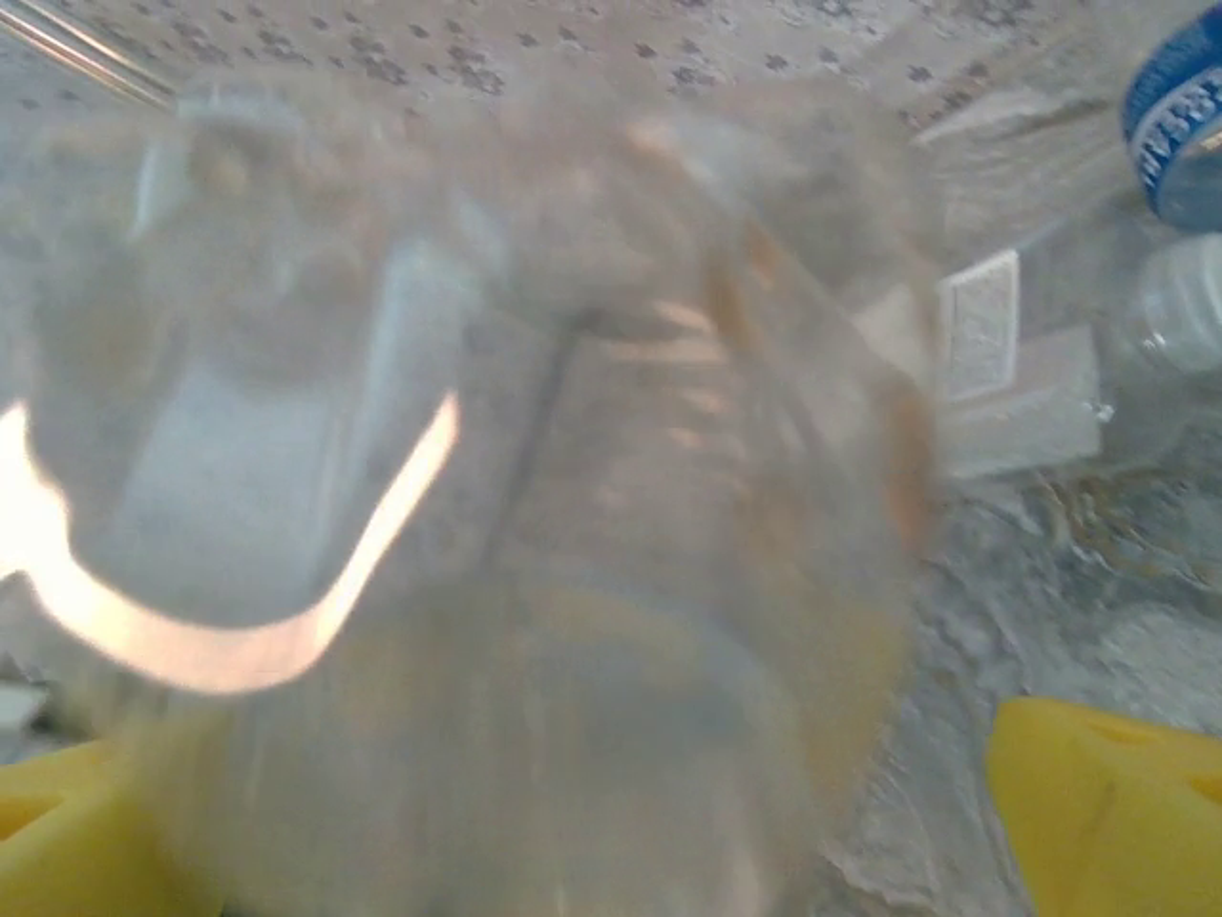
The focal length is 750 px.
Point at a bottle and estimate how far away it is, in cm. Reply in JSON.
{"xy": [1083, 333], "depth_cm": 24.0}
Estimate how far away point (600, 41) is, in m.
0.496
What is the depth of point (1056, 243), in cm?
26.7
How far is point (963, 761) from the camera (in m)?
0.264
